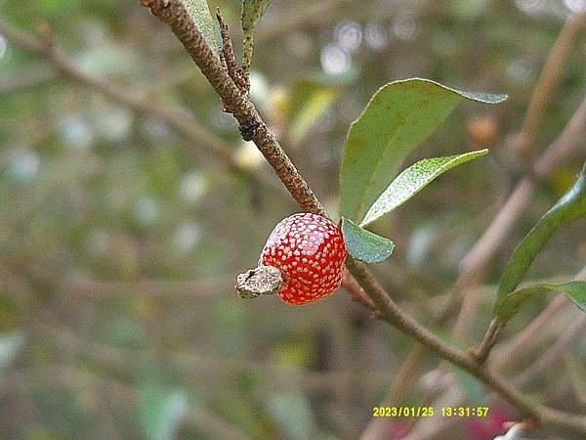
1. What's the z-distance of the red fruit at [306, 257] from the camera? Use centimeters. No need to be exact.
10 centimeters.
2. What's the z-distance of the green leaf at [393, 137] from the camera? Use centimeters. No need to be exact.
11 centimeters.
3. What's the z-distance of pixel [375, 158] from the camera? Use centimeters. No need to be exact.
11 centimeters.
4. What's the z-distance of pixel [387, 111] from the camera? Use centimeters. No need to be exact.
11 centimeters.
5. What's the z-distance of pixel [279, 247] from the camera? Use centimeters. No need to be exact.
10 centimeters.
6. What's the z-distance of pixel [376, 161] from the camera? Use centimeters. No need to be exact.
11 centimeters.
